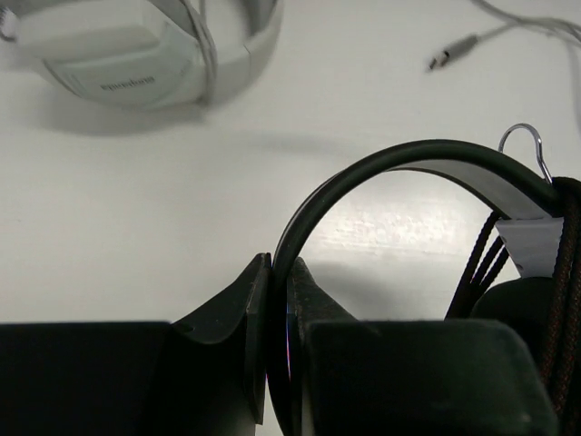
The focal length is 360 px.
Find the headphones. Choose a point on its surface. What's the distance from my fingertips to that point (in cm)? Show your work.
Where the fingertips would meet: pixel (279, 261), depth ~ 14.9 cm
Headphones: pixel (130, 54), depth ~ 22.2 cm
Ahead = object depth - fingertip depth = 22.2 - 14.9 = 7.3 cm
Right of the fingertips ~ -9.7 cm
Down from the fingertips ~ -12.3 cm
Distance = sqrt(ahead**2 + right**2 + down**2) = sqrt(7.3**2 + (-9.7)**2 + (-12.3)**2) = 17.3 cm
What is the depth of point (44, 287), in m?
0.255
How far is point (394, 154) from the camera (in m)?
0.125
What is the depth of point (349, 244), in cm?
27.6
